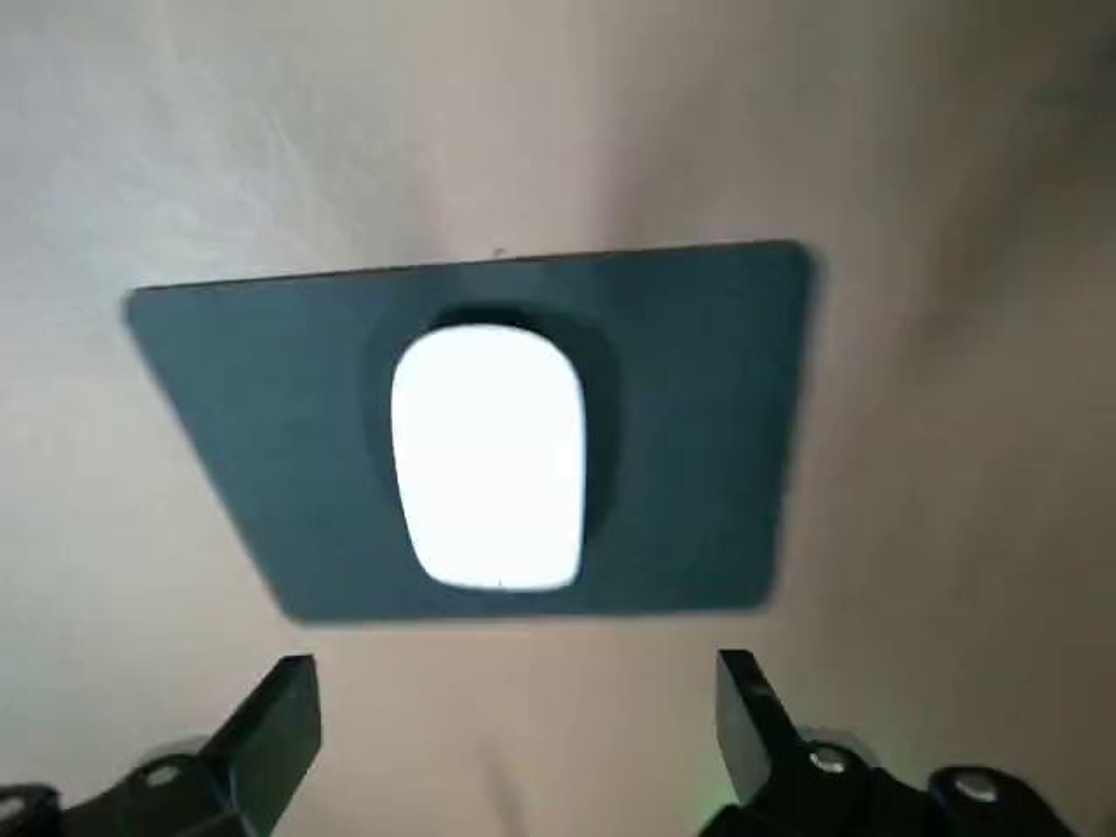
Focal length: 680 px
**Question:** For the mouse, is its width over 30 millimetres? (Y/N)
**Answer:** Y

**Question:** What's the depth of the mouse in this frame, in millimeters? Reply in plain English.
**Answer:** Depth: 188 millimetres.

